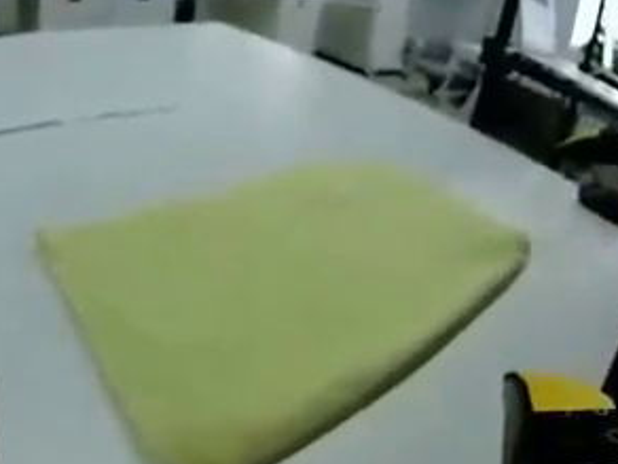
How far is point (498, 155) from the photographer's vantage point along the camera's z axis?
25.35 inches

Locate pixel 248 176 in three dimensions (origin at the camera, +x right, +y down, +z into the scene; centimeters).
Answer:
(-5.9, -5.4, 43.3)

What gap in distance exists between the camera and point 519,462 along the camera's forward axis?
0.079 m

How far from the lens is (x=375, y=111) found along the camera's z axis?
0.700 metres

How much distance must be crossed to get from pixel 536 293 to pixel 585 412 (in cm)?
31.5

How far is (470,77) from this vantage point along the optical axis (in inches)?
91.50

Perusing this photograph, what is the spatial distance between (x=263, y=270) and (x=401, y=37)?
13.868 feet

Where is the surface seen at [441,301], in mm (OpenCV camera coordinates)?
(101, 53, 328)

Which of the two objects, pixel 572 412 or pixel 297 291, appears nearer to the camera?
pixel 572 412

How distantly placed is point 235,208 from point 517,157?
0.495 meters

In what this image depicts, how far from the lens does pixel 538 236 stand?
0.452 meters

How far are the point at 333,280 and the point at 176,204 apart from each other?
0.147 m

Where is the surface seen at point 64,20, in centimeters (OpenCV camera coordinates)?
(-124.3, -108.8, 188.2)

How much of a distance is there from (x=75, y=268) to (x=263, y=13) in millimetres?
3048

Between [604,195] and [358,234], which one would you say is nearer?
[358,234]

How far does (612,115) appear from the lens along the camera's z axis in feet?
2.075

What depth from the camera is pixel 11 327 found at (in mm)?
222

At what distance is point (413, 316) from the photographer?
30.8 cm

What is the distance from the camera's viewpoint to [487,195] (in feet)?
1.677

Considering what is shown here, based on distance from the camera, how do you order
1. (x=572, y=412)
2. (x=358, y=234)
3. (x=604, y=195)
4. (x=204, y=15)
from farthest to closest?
(x=204, y=15) → (x=604, y=195) → (x=358, y=234) → (x=572, y=412)

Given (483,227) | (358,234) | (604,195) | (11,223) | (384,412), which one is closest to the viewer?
(384,412)

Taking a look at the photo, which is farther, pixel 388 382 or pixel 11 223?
pixel 11 223

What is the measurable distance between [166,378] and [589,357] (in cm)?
31.2
